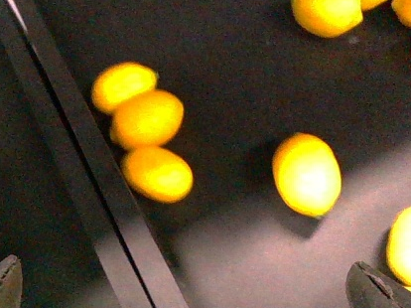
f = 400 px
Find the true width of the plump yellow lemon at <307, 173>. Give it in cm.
About 6.6 centimeters
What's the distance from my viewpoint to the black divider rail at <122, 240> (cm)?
About 39.3 centimeters
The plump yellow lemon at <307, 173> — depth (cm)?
About 38.8 centimeters
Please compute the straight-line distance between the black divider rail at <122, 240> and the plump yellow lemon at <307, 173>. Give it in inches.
About 7.6 inches
